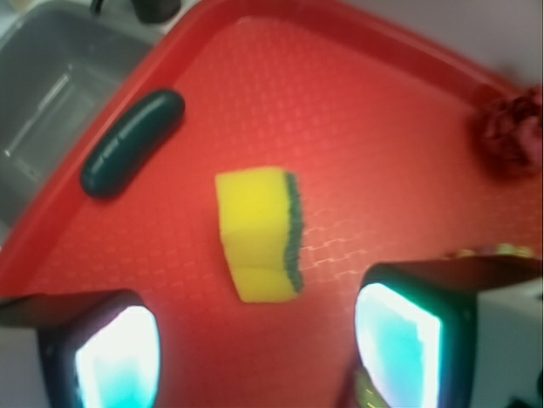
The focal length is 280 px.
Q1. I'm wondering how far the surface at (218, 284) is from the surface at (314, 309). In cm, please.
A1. 4.8 centimeters

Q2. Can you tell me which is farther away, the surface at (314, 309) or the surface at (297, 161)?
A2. the surface at (297, 161)

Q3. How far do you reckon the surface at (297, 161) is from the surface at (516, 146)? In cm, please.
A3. 11.0 centimeters

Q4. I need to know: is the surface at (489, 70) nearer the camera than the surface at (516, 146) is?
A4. no

